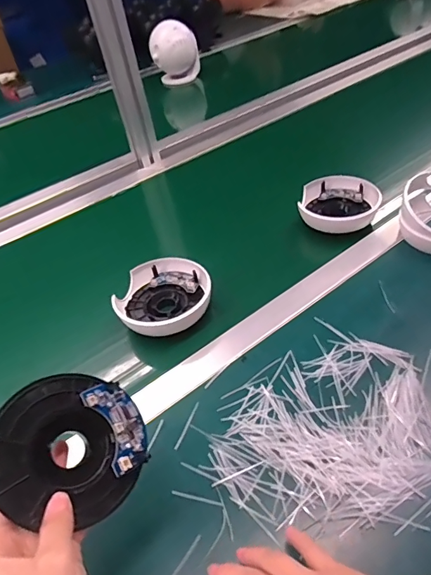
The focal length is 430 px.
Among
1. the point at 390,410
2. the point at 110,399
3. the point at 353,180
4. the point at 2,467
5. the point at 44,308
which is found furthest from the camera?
the point at 44,308

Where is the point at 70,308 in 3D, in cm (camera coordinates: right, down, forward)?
(-34.2, 5.3, 105.5)

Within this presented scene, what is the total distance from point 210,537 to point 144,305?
28.8 centimetres

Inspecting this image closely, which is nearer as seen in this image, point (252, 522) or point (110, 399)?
point (110, 399)

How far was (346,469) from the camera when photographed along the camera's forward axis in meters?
0.36

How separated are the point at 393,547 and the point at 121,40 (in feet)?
2.58

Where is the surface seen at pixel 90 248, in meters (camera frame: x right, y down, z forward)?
(-0.289, -0.087, 1.047)

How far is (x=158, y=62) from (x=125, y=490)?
1.15 m

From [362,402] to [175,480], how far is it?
0.19m

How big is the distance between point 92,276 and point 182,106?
57.3 cm

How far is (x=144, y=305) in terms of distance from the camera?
1.803 ft

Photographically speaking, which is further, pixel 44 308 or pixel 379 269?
pixel 44 308

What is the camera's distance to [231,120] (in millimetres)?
1254

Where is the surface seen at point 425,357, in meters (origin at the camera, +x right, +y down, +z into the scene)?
(0.221, 0.074, 0.438)

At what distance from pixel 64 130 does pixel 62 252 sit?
1689 mm

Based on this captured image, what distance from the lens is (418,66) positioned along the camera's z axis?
1.47 meters

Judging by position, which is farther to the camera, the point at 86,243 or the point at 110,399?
the point at 86,243

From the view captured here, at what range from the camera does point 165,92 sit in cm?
126.5

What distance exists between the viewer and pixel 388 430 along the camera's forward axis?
1.269 ft

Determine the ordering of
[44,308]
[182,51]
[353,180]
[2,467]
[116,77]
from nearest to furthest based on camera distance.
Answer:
[2,467] < [353,180] < [116,77] < [44,308] < [182,51]

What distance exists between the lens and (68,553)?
24.4 cm

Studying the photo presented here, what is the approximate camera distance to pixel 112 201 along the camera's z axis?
97.9cm

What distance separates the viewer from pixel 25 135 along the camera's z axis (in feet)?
7.82
